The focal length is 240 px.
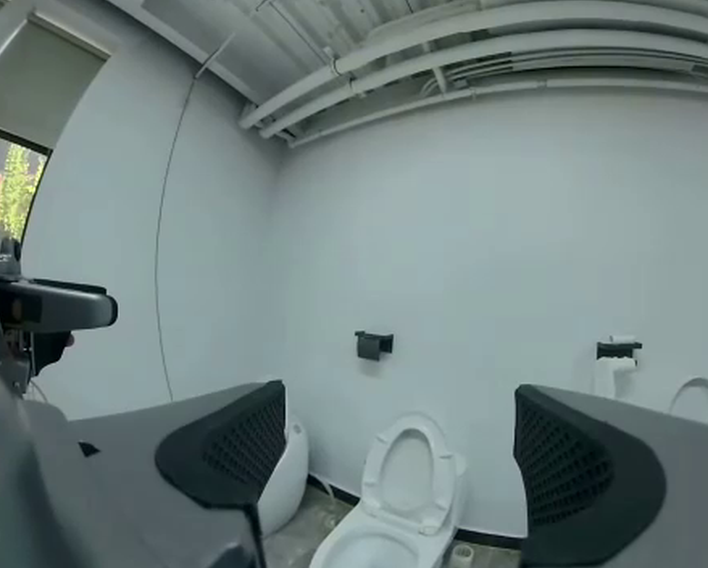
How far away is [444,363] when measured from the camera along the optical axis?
1056 millimetres

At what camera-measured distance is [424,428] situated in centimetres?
80.7

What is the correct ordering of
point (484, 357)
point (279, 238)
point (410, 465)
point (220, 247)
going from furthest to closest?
point (279, 238)
point (220, 247)
point (484, 357)
point (410, 465)

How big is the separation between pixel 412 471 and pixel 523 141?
161.1 centimetres

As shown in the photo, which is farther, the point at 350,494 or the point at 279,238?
the point at 279,238

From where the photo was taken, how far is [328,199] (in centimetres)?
164.6

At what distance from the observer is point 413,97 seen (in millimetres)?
1323

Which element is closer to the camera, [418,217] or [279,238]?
[418,217]

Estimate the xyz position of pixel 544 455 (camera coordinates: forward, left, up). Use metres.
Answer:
(0.052, -0.056, -0.055)

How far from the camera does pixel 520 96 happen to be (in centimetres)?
96.4

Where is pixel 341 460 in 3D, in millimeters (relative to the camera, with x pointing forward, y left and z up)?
(1296, 106, -1050)

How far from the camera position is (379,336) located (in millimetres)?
1166

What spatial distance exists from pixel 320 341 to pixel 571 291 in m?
1.36

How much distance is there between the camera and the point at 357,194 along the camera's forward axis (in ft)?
4.94

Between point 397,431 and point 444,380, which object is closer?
point 397,431

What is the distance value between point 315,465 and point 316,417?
0.35 m

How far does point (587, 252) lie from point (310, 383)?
1.65 m

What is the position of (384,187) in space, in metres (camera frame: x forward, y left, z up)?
(1.391, -0.175, 0.579)

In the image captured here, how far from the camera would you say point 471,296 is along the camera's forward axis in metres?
1.03

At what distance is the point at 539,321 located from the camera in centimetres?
84.3

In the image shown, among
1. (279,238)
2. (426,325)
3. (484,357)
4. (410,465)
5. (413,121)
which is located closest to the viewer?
(410,465)

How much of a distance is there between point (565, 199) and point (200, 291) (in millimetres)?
2171

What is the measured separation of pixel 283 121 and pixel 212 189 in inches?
27.98
